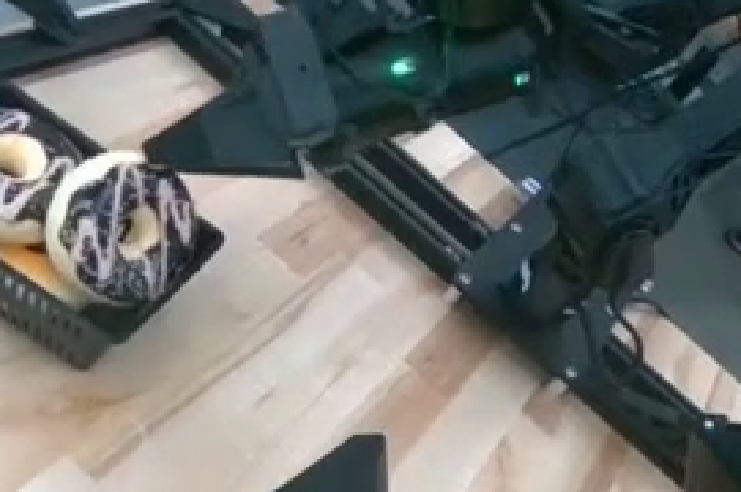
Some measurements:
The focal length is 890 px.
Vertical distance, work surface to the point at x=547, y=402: 0mm
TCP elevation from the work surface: 343mm
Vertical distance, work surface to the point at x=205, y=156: 128mm
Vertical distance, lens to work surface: 415mm
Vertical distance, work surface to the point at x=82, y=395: 0mm
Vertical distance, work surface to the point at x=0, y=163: 61mm
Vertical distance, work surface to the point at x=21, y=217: 59mm
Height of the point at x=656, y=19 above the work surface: 283mm
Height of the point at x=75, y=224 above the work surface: 72mm
